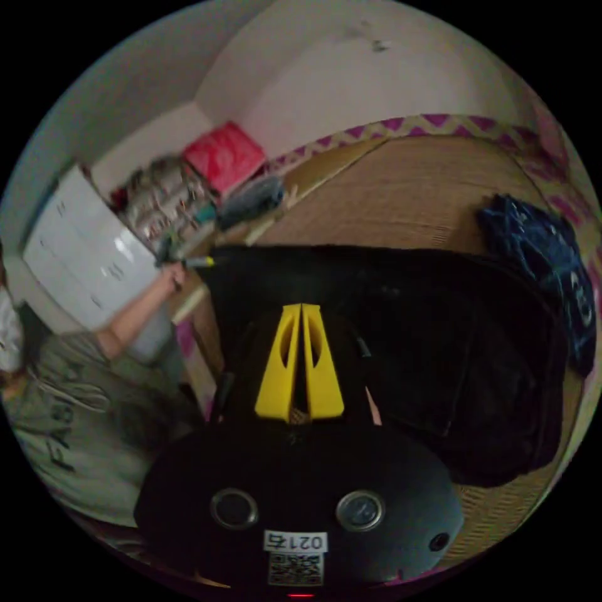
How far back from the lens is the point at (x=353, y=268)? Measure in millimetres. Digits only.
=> 323
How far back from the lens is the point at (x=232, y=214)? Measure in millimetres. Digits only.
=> 723
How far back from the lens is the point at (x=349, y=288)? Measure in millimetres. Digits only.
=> 300
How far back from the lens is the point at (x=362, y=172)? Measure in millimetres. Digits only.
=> 673
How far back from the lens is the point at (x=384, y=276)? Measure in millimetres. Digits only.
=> 276
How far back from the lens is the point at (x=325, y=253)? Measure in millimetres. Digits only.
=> 393
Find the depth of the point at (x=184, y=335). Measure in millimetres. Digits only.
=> 521
